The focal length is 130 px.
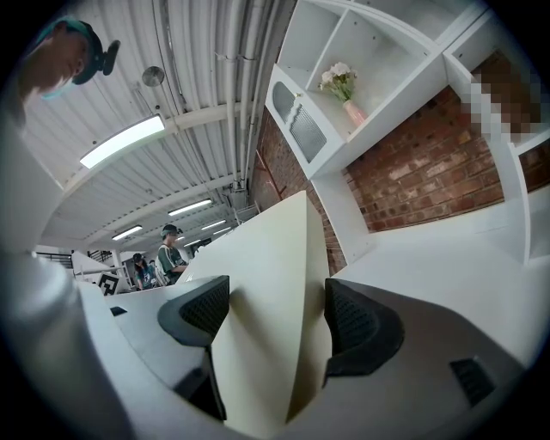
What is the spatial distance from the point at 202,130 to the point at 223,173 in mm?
1485

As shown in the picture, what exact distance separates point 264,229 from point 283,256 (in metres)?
0.038

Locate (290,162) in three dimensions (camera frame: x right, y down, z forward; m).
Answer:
(0.157, -0.599, 1.390)

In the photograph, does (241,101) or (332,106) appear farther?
(241,101)

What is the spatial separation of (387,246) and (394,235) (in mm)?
75

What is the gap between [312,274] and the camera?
79 millimetres

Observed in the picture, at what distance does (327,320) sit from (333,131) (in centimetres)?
55.7

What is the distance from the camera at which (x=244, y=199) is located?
425.6 centimetres

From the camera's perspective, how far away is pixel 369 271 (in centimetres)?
47.9

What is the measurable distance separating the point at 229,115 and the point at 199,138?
932mm

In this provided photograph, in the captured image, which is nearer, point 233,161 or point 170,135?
point 170,135

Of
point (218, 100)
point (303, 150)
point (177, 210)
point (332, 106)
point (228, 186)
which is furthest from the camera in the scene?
point (228, 186)

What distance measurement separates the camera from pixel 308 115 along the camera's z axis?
49.8 centimetres

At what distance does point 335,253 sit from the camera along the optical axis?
3.926ft

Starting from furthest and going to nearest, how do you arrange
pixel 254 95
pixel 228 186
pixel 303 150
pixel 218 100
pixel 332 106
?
1. pixel 228 186
2. pixel 218 100
3. pixel 254 95
4. pixel 303 150
5. pixel 332 106

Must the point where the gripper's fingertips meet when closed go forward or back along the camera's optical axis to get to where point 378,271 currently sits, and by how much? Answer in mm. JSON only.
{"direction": "forward", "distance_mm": 337}

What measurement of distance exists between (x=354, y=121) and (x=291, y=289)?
0.579m

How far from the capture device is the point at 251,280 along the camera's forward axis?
0.094 meters

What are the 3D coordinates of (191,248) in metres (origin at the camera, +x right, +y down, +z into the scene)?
(-3.370, 1.290, 4.576)

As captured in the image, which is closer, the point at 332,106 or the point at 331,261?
the point at 332,106

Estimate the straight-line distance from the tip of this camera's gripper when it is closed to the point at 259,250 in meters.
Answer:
0.025

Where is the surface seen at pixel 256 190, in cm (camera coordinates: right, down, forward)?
(-48.9, -65.7, 321.9)

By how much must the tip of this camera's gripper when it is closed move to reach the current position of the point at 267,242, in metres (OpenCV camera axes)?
(0.000, -0.031, 0.002)

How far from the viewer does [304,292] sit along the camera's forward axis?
65 millimetres

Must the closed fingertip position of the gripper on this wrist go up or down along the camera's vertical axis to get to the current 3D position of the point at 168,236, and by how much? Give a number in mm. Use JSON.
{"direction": "down", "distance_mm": 210}

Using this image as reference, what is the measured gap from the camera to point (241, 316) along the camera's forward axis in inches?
2.98

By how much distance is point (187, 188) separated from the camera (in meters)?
3.036
